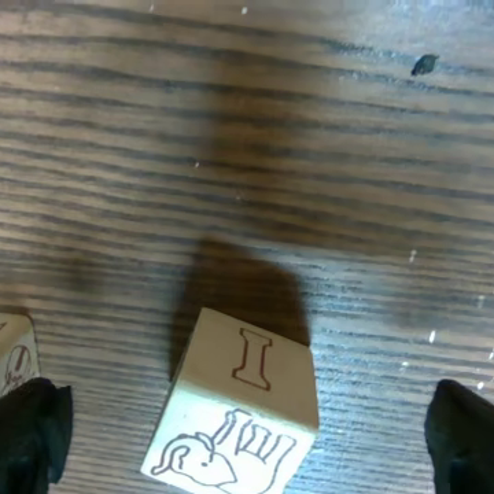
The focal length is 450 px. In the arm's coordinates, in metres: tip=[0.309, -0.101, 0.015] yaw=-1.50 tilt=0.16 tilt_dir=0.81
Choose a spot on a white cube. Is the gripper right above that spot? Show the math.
White cube: pixel (238, 427)
Spot straight below the gripper: (227, 405)
Error right in the picture ≈ 0.003 m
Error up in the picture ≈ -0.002 m
Picture right, in the arm's axes = (cos(yaw), sin(yaw)) = (cos(-1.50), sin(-1.50)) = (0.071, -0.997)
Picture up, in the arm's axes = (-sin(yaw), cos(yaw)) = (0.997, 0.071)
Move = error right × picture right + error up × picture up = 0.003 × (0.071, -0.997) + (-0.002) × (0.997, 0.071) = (-0.002, -0.003) m
Goal = tip + move = (0.309, -0.101) + (-0.002, -0.003) = (0.307, -0.104) m
Distance to move = √((-0.002)² + (-0.003)²) = 0.004 m
Lined up (within 0.02 m)? 0.004 < 0.02, so yes
